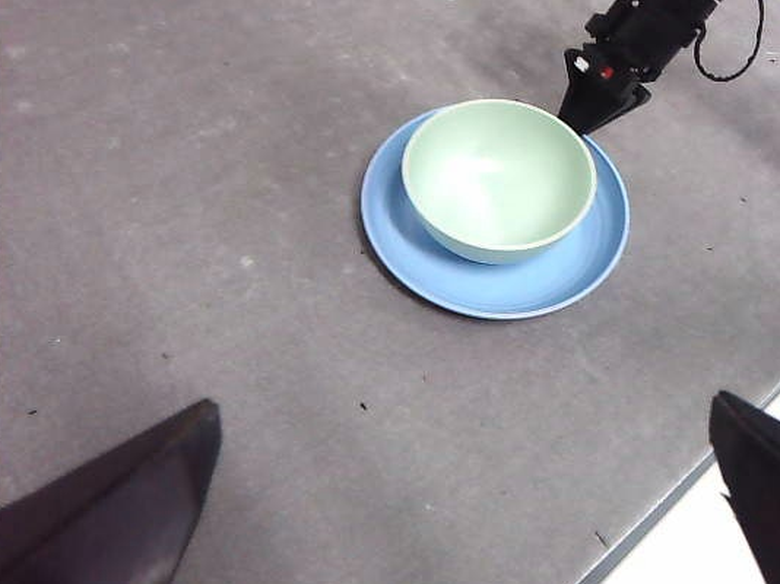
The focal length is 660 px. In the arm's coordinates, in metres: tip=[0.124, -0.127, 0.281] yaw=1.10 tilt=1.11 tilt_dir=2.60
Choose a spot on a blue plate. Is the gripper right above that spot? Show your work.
Blue plate: pixel (592, 262)
Where the gripper would land: below the picture
Offset right in the picture: about 0.128 m
Offset up in the picture: about 0.273 m
Picture right, in the arm's axes = (cos(yaw), sin(yaw)) = (cos(1.10), sin(1.10)) = (0.454, 0.891)
Picture up, in the arm's axes = (-sin(yaw), cos(yaw)) = (-0.891, 0.454)
Move = offset right * picture right + offset up * picture up = 0.128 * (0.454, 0.891) + 0.273 * (-0.891, 0.454) = (-0.185, 0.238) m
Target = tip + move = (0.124, -0.127) + (-0.185, 0.238) = (-0.061, 0.111) m
Length of the move = sqrt((-0.185)^2 + 0.238^2) = 0.301 m
Lined up (within 0.02 m)? 0.301 >= 0.02, so no
